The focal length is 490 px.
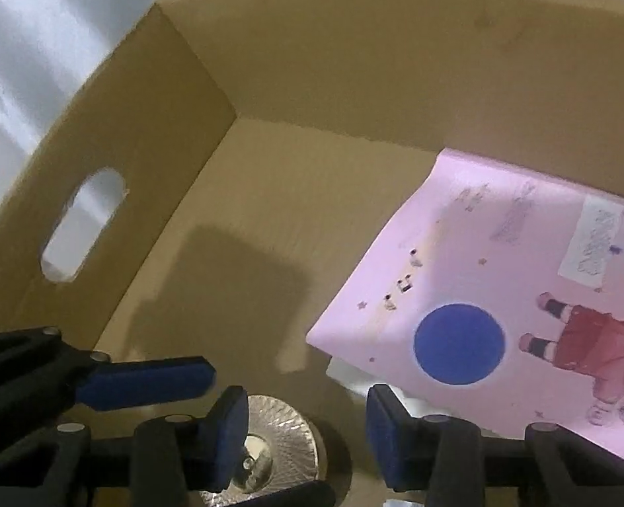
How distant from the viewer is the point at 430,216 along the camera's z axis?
8.53 inches

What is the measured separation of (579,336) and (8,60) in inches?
15.18

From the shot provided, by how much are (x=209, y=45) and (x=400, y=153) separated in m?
0.13

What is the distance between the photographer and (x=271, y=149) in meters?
0.29

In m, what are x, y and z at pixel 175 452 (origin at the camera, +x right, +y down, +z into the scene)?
(-0.024, 0.035, 0.079)

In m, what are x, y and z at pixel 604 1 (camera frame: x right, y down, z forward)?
(0.102, -0.090, 0.133)

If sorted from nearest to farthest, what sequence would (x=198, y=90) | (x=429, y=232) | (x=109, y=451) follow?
(x=109, y=451) < (x=429, y=232) < (x=198, y=90)

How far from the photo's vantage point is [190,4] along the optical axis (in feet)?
0.79

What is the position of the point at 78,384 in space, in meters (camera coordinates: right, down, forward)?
(-0.082, 0.045, 0.152)

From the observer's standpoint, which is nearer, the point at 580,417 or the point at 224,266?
the point at 580,417

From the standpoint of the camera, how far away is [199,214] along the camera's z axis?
291 mm

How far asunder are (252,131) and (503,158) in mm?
160

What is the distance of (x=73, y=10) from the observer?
0.27 meters

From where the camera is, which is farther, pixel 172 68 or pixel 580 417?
pixel 172 68

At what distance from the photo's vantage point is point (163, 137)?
28.3 cm

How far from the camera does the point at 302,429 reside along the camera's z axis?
17.4 cm

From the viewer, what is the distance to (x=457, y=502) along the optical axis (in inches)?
2.51

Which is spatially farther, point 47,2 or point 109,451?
point 47,2

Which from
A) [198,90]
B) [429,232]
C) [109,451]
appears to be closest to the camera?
[109,451]

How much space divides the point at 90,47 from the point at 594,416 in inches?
14.12

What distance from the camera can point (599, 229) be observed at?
0.18 meters

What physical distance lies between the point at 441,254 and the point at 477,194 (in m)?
0.04

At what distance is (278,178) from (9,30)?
0.22m
